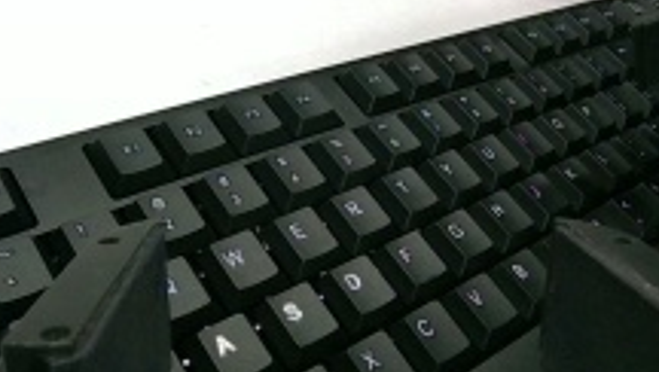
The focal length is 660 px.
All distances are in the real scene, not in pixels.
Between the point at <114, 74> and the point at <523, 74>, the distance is 143 mm.
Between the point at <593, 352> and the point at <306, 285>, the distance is 78 mm.
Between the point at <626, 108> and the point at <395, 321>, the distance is 143 mm.
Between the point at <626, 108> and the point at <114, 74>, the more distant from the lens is the point at <626, 108>.
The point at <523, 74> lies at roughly 244 mm from the camera.
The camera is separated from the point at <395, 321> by 162 mm.
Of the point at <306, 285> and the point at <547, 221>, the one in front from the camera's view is the point at <306, 285>.
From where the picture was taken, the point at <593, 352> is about 90 mm away.
